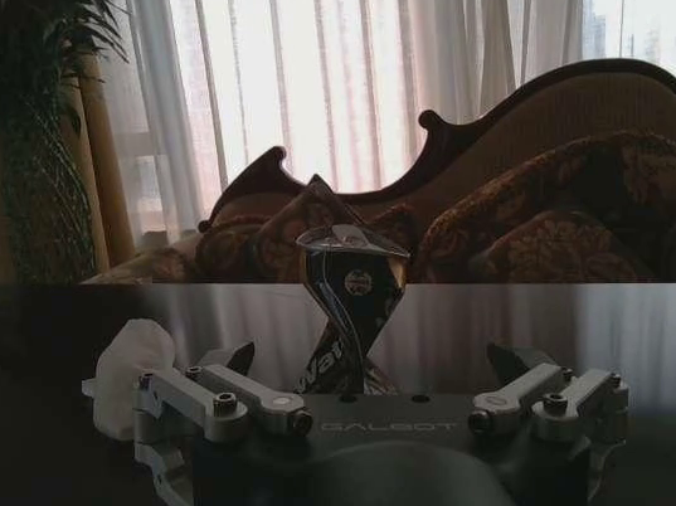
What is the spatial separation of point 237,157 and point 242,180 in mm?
709

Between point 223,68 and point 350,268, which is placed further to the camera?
point 223,68

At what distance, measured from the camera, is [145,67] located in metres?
2.495

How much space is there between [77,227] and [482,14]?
6.207ft

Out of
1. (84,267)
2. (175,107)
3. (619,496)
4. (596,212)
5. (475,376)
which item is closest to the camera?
(619,496)

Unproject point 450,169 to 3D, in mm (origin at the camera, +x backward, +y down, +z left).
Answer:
(-1624, -280, -372)

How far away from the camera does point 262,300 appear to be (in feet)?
1.513

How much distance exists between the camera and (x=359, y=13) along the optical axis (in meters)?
2.158

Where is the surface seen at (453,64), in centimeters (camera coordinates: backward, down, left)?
(-210.9, -82.2, -50.5)

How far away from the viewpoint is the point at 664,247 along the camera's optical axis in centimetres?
119.1

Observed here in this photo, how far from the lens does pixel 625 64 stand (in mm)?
1423

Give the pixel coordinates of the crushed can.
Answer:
(351,311)

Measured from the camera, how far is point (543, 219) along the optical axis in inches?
49.66

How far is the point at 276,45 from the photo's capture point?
7.480 ft

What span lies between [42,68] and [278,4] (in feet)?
3.395

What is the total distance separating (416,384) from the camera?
0.294m

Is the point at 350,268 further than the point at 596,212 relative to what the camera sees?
No

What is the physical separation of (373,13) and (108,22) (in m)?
1.100
